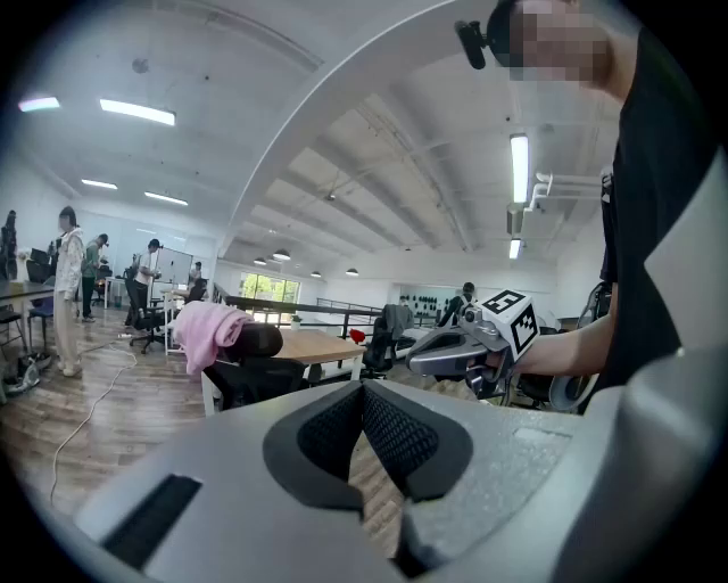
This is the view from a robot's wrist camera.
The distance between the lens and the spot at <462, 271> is 5.3 m.
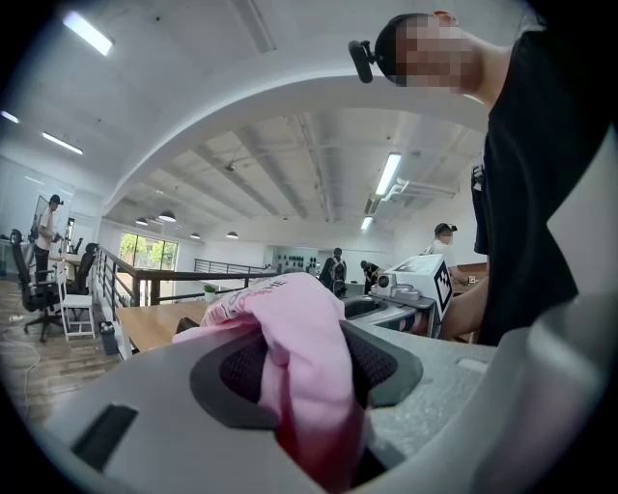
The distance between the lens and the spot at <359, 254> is 5.9 m.
